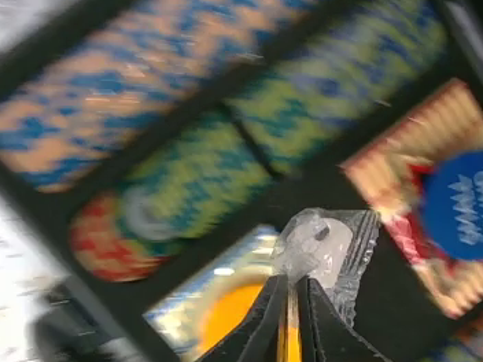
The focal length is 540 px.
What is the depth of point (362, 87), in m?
0.224
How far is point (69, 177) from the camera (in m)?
0.221
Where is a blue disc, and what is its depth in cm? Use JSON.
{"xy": [474, 192], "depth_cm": 23.3}
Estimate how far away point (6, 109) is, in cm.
20.8
